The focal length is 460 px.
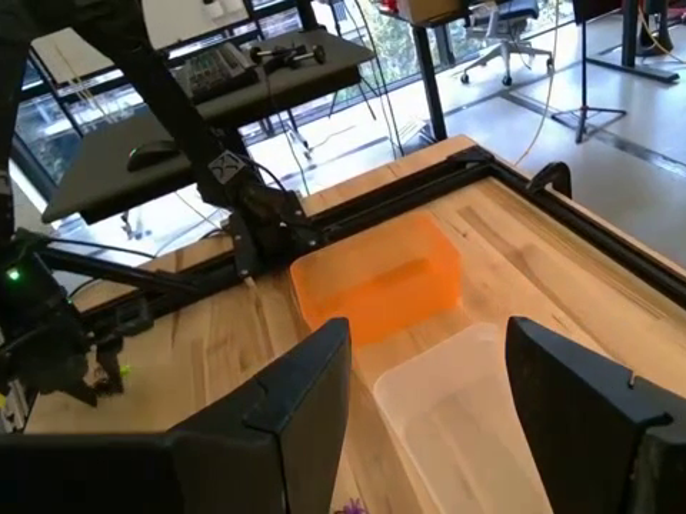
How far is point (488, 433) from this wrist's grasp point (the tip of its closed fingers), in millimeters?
342

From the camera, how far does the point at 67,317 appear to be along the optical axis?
20.75 inches

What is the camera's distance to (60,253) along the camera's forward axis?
63.7 cm

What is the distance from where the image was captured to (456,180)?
73.9 cm

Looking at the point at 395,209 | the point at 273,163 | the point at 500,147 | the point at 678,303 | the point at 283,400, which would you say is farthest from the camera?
the point at 273,163

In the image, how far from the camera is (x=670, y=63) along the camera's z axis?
2.740 meters

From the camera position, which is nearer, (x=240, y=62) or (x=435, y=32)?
(x=240, y=62)

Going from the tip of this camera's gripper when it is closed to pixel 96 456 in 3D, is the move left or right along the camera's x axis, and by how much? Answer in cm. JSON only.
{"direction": "left", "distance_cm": 4.1}

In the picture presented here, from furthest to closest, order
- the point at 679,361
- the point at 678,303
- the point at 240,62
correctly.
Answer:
1. the point at 240,62
2. the point at 678,303
3. the point at 679,361

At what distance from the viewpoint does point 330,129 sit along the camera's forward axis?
3.375 metres

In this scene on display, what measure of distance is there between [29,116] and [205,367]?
341.7 cm

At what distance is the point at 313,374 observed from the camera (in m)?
0.075

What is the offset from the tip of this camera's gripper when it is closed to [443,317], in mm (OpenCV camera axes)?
(95, 52, 419)

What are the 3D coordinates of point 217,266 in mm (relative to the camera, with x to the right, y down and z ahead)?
(-193, 14, 751)

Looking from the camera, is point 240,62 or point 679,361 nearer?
point 679,361

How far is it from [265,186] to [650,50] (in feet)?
11.022

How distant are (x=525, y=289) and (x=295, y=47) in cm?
90.5

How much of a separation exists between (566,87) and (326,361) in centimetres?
338.4

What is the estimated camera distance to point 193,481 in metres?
0.039

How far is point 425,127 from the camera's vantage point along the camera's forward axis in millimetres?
2968

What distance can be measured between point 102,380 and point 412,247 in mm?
431

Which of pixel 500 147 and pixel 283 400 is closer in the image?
pixel 283 400

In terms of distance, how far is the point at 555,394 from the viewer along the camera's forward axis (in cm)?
7.7

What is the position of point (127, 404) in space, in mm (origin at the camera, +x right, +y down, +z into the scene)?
(-256, 177, 582)

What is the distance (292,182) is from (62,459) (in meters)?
2.884

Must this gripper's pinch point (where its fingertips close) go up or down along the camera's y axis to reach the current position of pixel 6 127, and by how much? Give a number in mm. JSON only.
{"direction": "up", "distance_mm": 140}

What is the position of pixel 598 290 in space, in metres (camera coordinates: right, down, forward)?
(0.282, 0.037, 0.484)
